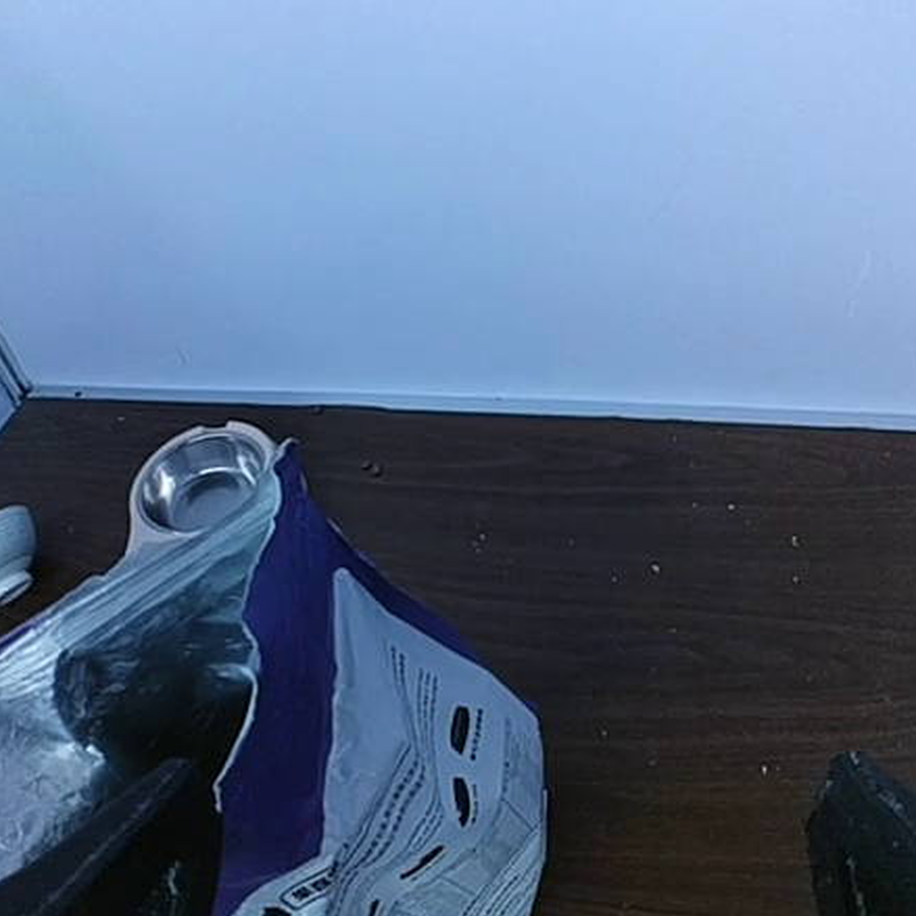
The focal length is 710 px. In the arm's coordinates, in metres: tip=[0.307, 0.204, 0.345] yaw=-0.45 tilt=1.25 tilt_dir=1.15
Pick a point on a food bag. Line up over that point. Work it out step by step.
Food bag: pixel (322, 683)
Where the gripper would land: below the image
Error right in the image: about -0.054 m
Error up in the image: about 0.050 m
Image right, in the arm's axes = (cos(yaw), sin(yaw)) = (cos(-0.45), sin(-0.45)) = (0.900, -0.435)
Image up, in the arm's axes = (-sin(yaw), cos(yaw)) = (0.435, 0.900)
Move = error right * image right + error up * image up = -0.054 * (0.900, -0.435) + 0.050 * (0.435, 0.900) = (-0.027, 0.068) m
New position = tip + move = (0.307, 0.204) + (-0.027, 0.068) = (0.280, 0.272) m
Length of the move = sqrt((-0.027)^2 + 0.068^2) = 0.073 m
Lined up to begin with (within 0.02 m)? 0.073 >= 0.02, so no
